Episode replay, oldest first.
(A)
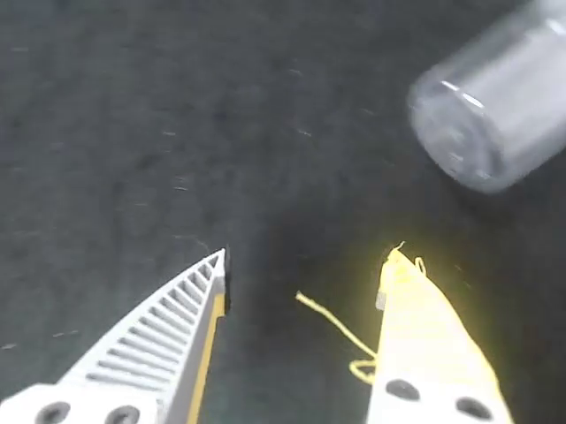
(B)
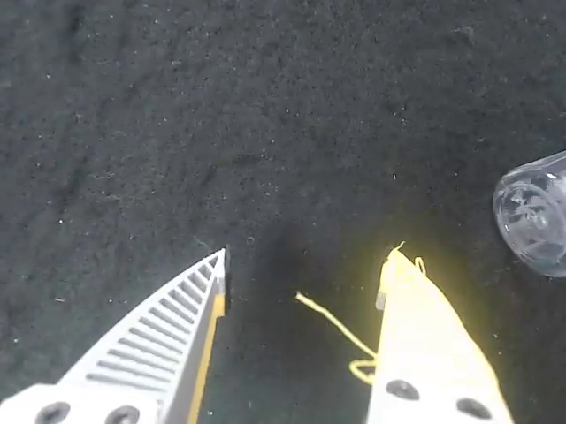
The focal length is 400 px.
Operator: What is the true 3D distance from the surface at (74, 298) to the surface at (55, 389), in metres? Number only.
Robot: 0.079
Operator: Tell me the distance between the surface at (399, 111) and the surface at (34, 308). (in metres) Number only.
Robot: 0.155
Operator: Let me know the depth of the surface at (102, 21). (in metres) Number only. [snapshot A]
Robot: 0.155
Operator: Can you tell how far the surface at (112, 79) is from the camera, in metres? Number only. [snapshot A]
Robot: 0.154
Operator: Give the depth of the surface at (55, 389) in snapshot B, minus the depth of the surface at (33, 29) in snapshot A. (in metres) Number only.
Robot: -0.082
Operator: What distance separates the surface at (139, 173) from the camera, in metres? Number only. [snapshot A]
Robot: 0.151
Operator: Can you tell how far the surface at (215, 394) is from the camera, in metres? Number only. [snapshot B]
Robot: 0.146
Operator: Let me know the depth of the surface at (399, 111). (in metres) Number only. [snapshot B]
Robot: 0.161
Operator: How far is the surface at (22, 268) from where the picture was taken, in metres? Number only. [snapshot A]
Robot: 0.148
